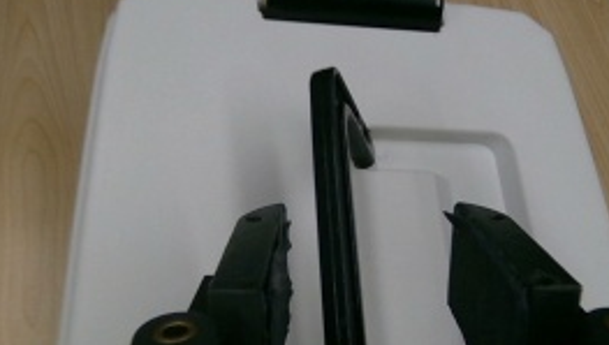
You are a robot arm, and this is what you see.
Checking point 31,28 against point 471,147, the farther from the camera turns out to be point 31,28.
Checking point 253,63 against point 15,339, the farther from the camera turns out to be point 15,339.
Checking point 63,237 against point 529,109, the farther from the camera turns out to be point 63,237.
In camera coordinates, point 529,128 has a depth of 183 mm.
